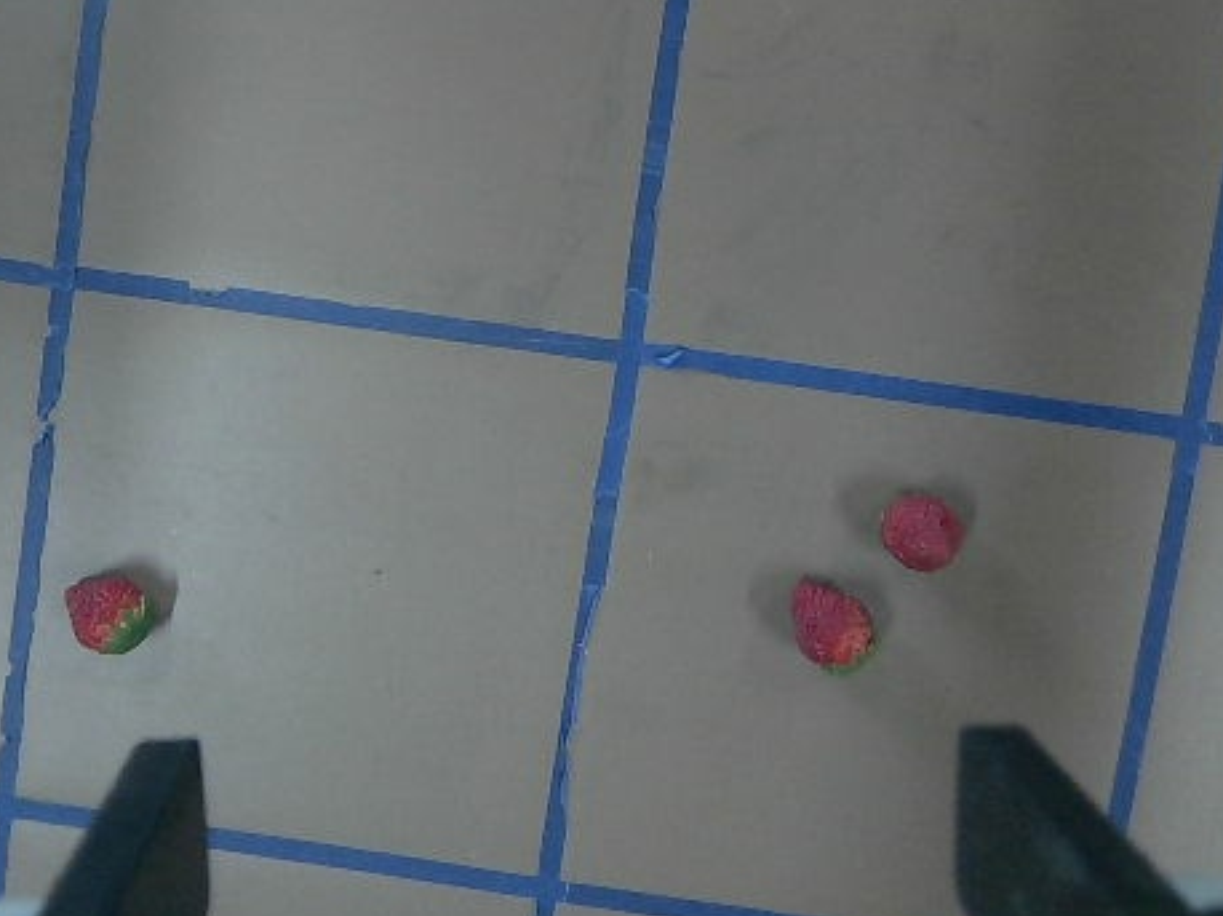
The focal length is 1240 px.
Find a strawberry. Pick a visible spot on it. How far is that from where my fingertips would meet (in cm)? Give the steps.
Where the fingertips would meet: pixel (572, 763), depth ≈ 16.0 cm
Strawberry: pixel (110, 612), depth ≈ 51.0 cm
Forward = object depth − fingertip depth = 51.0 − 16.0 = 35.0 cm
Right of the fingertips ≈ -16.4 cm
Down from the fingertips ≈ 6.4 cm
Total distance = √(forward² + right² + down²) = √(35.0² + (-16.4)² + 6.4²) = 39.2 cm
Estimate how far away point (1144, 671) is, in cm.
52.2
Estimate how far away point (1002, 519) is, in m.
0.520
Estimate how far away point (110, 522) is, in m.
0.534
